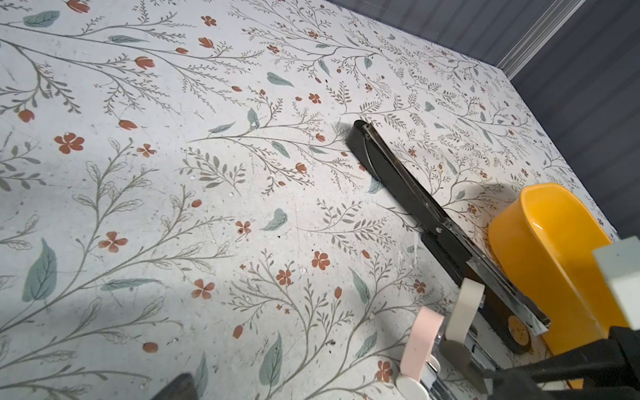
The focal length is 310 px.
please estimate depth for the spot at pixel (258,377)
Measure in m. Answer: Approx. 0.201 meters
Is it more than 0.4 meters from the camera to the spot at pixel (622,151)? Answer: Yes
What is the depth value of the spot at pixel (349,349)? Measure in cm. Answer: Approx. 23.3 centimeters
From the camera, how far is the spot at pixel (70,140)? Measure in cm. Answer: Approx. 23.9 centimeters
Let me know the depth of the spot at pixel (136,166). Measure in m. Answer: Approx. 0.247 meters
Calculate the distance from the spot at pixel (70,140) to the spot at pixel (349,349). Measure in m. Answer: Approx. 0.246 meters
